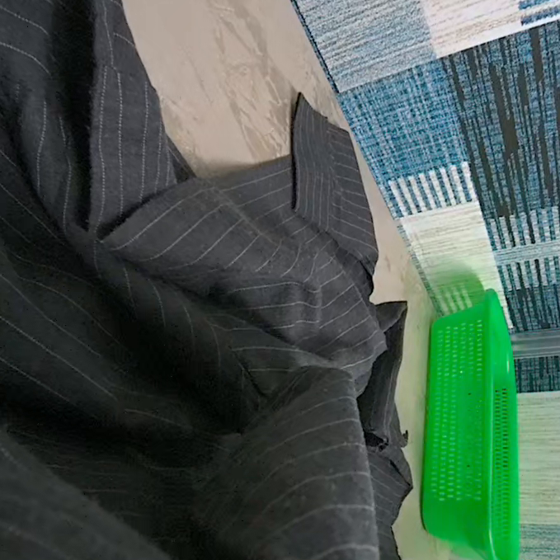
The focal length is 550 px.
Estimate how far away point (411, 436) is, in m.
0.73
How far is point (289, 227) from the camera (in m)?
0.44
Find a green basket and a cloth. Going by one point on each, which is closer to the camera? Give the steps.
Green basket: at (472, 407), depth ≈ 75.2 cm
Cloth: at (21, 365), depth ≈ 21.0 cm
Depths: 21.0 < 75.2
Closer to the camera: cloth
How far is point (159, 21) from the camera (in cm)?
33.0
